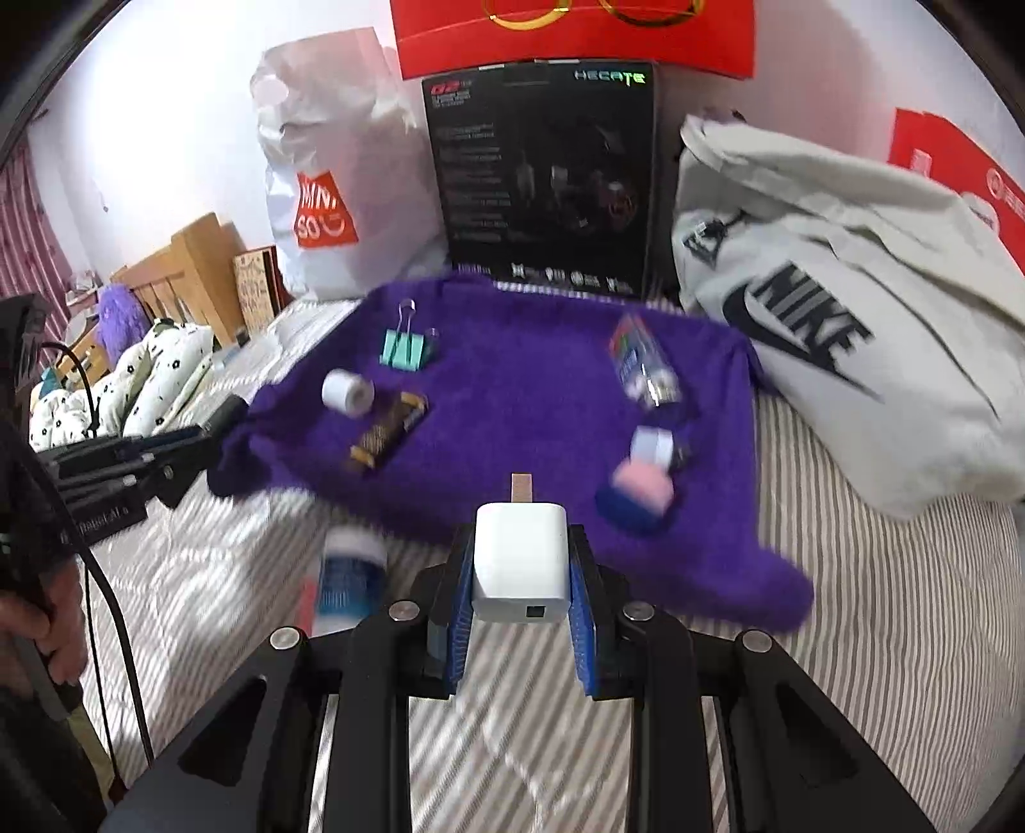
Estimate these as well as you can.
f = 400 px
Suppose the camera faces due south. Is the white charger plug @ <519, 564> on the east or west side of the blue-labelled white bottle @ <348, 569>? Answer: West.
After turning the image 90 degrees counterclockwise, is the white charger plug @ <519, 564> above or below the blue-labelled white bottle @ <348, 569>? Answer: Above.
